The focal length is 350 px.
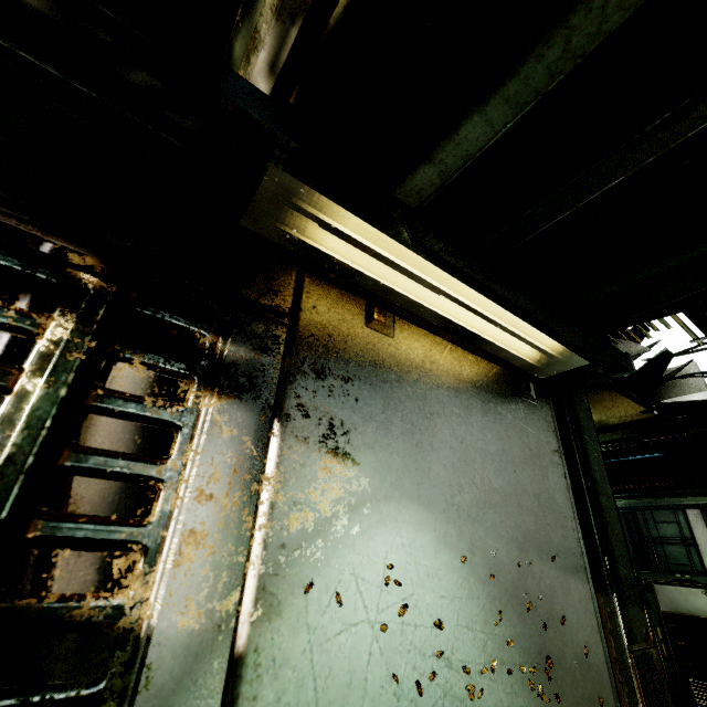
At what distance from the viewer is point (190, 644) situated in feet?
2.22

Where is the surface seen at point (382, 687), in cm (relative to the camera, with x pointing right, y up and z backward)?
(7, -84, -88)

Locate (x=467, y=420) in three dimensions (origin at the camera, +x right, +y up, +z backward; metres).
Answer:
(0.48, -0.28, -1.48)

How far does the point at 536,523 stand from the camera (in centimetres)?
149

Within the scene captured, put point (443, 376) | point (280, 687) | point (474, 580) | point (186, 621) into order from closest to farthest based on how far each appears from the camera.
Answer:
point (186, 621) < point (280, 687) < point (474, 580) < point (443, 376)

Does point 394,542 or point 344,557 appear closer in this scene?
point 344,557

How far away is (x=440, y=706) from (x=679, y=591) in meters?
12.2

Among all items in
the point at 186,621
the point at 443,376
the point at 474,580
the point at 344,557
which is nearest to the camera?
the point at 186,621

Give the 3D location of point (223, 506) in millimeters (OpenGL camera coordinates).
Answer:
(-293, -346, -798)

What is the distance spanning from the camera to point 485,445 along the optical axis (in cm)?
148

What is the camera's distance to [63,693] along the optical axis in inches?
23.0

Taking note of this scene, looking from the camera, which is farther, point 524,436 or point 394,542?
point 524,436

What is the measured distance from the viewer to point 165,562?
0.73 metres

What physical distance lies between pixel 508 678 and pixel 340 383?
1070 millimetres

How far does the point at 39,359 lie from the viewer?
2.38 feet

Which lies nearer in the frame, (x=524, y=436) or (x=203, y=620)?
(x=203, y=620)

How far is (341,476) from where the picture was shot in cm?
103

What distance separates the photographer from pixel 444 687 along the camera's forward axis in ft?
3.22

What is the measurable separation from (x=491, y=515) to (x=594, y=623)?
0.71 m

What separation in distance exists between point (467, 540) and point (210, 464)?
926 mm

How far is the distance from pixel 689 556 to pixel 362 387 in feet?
40.6

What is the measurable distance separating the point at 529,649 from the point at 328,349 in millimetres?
1236

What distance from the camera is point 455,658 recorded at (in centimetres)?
103
